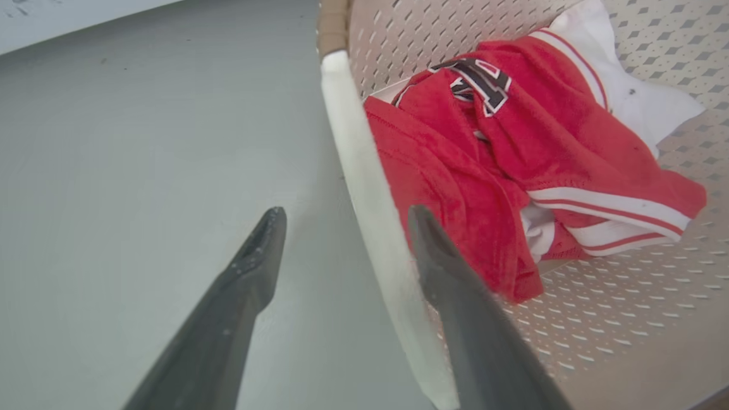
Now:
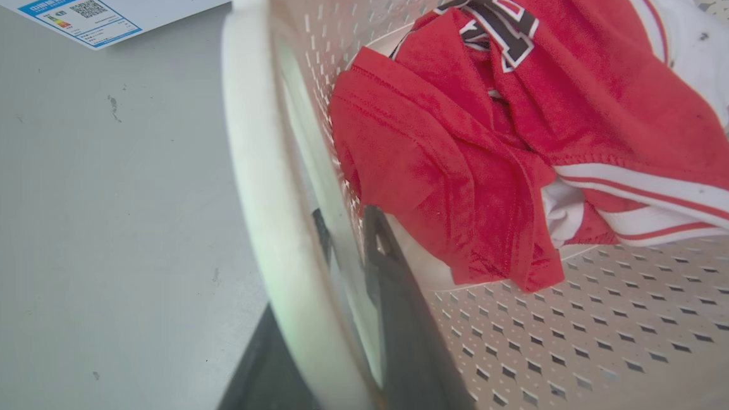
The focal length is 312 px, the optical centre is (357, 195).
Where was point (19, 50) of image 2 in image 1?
out of view
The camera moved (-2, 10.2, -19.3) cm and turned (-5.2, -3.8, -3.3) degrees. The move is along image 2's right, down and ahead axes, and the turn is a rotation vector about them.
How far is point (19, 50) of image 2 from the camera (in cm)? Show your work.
Same point in image 1: out of view, so can't triangulate
Estimated depth ~ 46.3 cm
